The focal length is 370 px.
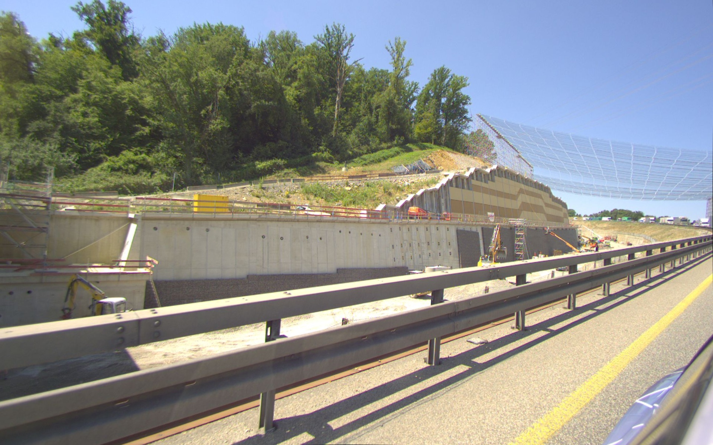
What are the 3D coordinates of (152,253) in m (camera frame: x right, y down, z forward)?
(-15.62, 2.63, 28.93)

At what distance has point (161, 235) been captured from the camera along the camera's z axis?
29.5 m

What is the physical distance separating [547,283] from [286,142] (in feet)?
204

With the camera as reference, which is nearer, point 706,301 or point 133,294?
point 706,301

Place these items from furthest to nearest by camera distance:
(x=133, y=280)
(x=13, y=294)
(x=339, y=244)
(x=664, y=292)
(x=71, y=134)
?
(x=71, y=134) → (x=339, y=244) → (x=133, y=280) → (x=13, y=294) → (x=664, y=292)

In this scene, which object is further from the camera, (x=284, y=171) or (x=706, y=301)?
(x=284, y=171)

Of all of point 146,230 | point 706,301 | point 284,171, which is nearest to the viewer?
point 706,301

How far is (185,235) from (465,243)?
4584cm

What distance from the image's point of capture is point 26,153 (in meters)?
45.6

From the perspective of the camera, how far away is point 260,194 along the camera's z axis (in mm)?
53131

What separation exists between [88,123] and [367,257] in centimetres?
4677

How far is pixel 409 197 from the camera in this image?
201 ft

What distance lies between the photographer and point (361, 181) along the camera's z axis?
212ft

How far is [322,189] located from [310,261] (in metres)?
21.5

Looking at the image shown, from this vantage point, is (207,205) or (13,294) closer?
(13,294)

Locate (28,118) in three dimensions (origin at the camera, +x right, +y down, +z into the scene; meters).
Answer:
(-51.11, -15.23, 58.34)

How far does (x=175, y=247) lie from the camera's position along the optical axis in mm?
30104

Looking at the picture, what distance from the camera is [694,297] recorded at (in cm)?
739

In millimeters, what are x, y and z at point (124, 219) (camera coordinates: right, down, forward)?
(-18107, 113, 29443)

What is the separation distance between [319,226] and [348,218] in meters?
4.07

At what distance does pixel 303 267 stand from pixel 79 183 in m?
32.5

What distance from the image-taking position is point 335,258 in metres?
41.4

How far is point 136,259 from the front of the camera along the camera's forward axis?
25.0m
